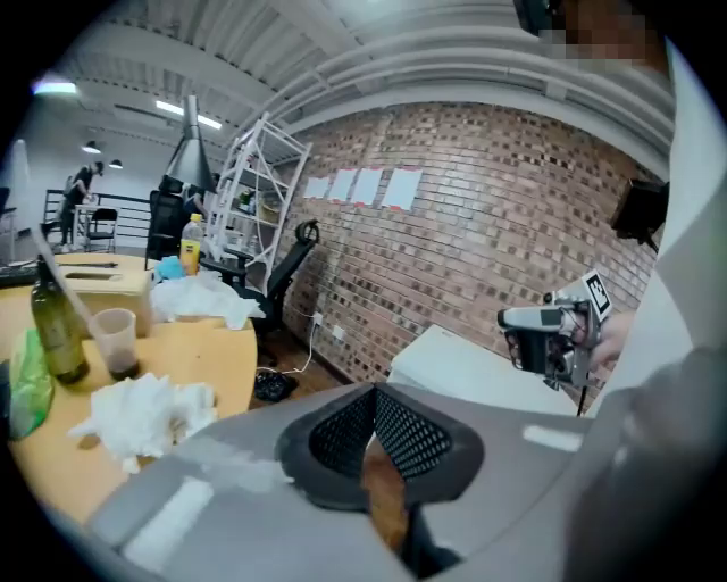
Please identify which of pixel x=370, y=218 and the white table near x=466, y=364 is nearest the camera.
Answer: the white table near x=466, y=364
Hey, which is nearer the camera, pixel x=376, y=249 or pixel x=471, y=255?
Answer: pixel x=471, y=255
Would you say pixel x=393, y=337 lies more than 2000 mm from where the camera is? Answer yes or no.
Answer: no
Depth check: which is nearer the camera, pixel x=394, y=360 or pixel x=411, y=166?
Answer: pixel x=394, y=360
What depth would a depth sensor at the camera report for pixel x=231, y=231?
Answer: about 1444 mm
Distance between the white table near x=466, y=364 and pixel x=471, y=255 please
Answer: about 601 mm
